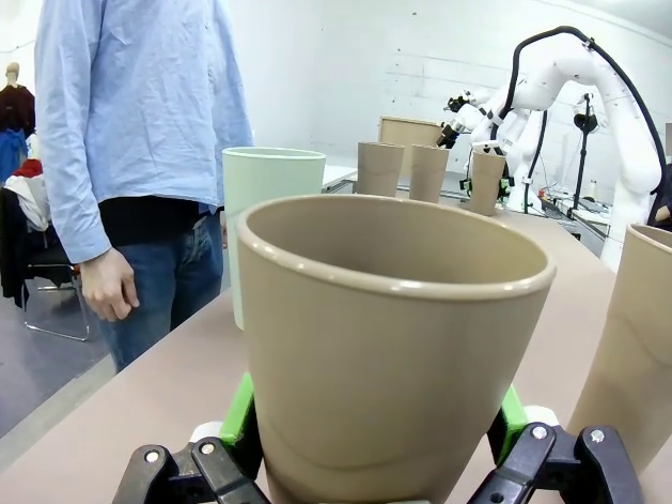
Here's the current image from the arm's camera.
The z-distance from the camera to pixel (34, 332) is 1.65 m.
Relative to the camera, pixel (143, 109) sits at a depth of 0.53 m.
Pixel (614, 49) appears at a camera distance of 2.82 m.
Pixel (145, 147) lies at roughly 0.54 m from the camera.
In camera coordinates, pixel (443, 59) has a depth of 3.28 m.
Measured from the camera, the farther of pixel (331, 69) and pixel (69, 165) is pixel (331, 69).
